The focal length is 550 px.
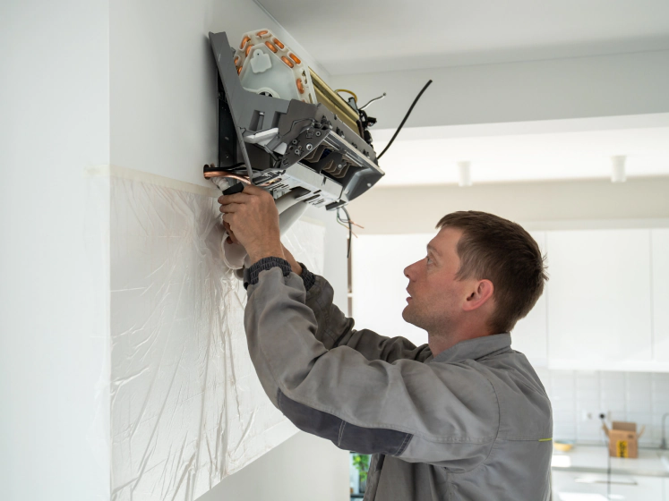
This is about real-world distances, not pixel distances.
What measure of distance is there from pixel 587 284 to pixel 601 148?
89 centimetres

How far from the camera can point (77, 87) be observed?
734 millimetres

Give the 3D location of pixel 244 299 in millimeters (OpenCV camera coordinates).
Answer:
(-182, 98, 1101)

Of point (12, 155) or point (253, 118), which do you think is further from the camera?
point (253, 118)

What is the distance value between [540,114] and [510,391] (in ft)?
3.39

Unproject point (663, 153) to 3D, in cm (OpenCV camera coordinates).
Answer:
(170, -50, 284)

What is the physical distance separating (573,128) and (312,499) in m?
1.40

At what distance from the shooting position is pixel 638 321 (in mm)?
3135

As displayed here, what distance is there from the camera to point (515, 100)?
64.8 inches

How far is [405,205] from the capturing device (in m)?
3.99

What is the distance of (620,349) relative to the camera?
3.16 m

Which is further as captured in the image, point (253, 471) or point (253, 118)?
point (253, 471)

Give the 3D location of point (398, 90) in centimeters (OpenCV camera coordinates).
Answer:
(20, -50, 171)

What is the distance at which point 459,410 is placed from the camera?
2.64ft

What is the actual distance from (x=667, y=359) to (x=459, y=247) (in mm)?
2716

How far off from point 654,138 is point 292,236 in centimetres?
202

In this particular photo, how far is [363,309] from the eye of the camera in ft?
11.5

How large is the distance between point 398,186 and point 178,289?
10.6ft

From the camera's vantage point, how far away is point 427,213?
155 inches

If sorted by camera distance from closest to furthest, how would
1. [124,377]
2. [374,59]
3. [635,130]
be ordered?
[124,377] → [374,59] → [635,130]

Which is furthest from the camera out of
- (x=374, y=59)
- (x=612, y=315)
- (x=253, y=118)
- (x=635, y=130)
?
(x=612, y=315)

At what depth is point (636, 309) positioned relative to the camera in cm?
314

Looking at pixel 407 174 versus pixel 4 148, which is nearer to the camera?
pixel 4 148
